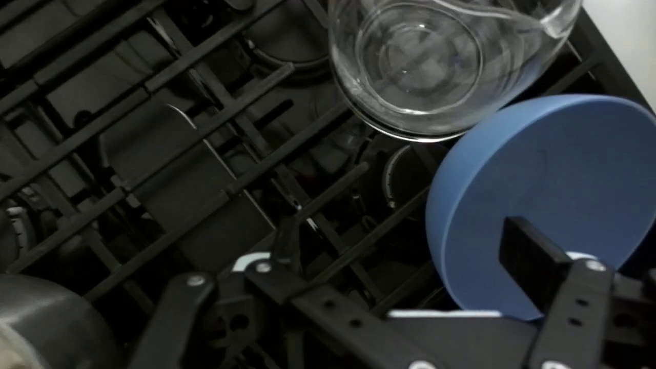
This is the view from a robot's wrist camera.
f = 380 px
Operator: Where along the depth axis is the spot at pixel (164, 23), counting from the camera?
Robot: 29 cm
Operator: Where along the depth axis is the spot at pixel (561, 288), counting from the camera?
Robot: 10 cm
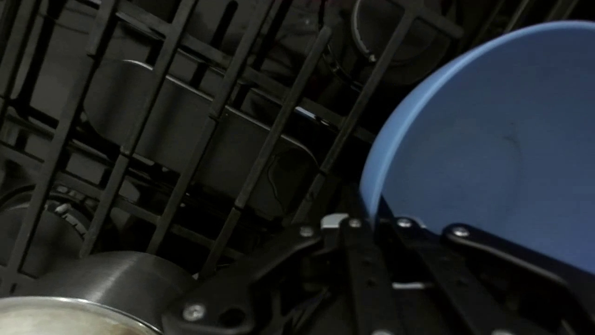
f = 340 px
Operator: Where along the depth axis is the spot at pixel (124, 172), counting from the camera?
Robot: 28 cm
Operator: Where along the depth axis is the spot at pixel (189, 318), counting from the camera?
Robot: 8 cm
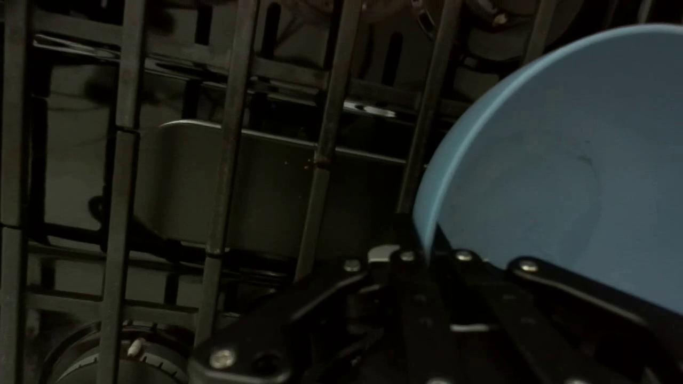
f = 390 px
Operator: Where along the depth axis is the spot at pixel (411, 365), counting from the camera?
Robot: 7 cm
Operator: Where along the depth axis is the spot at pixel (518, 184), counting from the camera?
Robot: 20 cm
